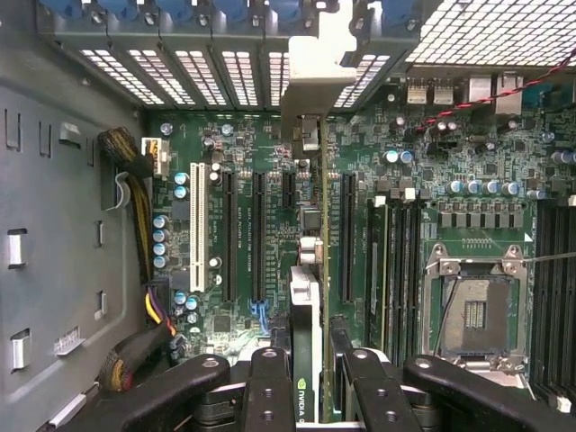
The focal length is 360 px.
- whether the bare processor socket at (472,315) is farther from the viewer than the surface at (74,266)
Reply YES or NO.
- YES.
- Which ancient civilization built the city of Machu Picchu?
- The Inca
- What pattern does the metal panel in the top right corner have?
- It has a grid-like pattern of many small holes with light showing through.
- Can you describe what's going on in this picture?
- The view looks into an open metal computer case with a green circuit board full of slots and components. A black gripper reaches in from the bottom, with an upright circuit card between its fingers. Bundled cables run along the left side, and a processor socket in a metal frame sits on the right.
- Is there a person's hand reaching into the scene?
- No, there is no human hand in view.
